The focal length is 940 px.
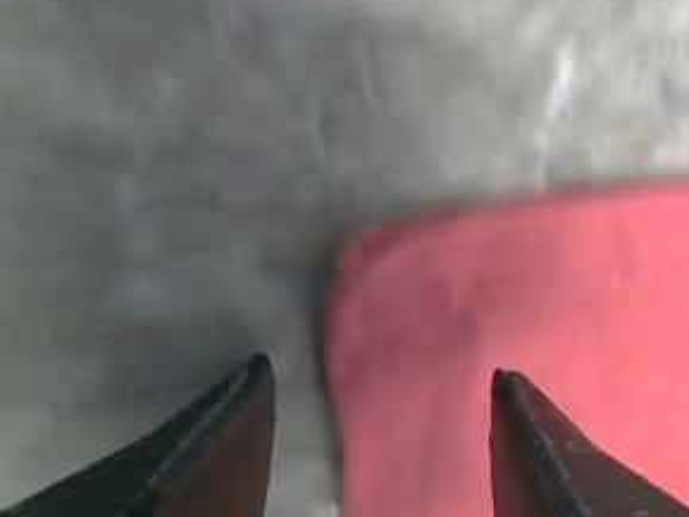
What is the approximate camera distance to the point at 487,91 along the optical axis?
0.145 meters

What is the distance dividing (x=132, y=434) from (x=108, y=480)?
54 mm

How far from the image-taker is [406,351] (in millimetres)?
162

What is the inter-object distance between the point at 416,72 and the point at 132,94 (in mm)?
41

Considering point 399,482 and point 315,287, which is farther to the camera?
point 399,482

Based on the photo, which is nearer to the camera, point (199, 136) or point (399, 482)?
point (199, 136)

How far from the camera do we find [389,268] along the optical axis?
152 mm

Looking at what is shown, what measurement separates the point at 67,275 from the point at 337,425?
54 mm

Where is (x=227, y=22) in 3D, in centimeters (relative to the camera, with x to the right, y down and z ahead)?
(-1.5, -3.2, 12.7)

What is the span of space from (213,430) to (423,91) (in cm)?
6.0

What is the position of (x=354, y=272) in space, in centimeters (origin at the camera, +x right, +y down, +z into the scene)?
(0.2, 0.2, 15.1)

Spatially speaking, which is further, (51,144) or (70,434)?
(70,434)

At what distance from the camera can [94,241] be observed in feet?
0.439

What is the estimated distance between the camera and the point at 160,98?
0.421 feet

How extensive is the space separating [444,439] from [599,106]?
2.62 inches

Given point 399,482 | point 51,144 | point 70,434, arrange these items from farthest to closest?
point 399,482 → point 70,434 → point 51,144

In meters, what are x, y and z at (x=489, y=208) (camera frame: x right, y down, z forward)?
(0.024, -0.008, 0.155)

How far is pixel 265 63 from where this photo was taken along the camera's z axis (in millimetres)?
131

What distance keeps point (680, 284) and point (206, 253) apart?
0.302 ft

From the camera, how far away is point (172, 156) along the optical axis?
132mm

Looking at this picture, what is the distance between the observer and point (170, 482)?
9.6cm

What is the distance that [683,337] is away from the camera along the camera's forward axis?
181 millimetres

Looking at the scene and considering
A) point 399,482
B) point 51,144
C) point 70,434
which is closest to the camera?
point 51,144
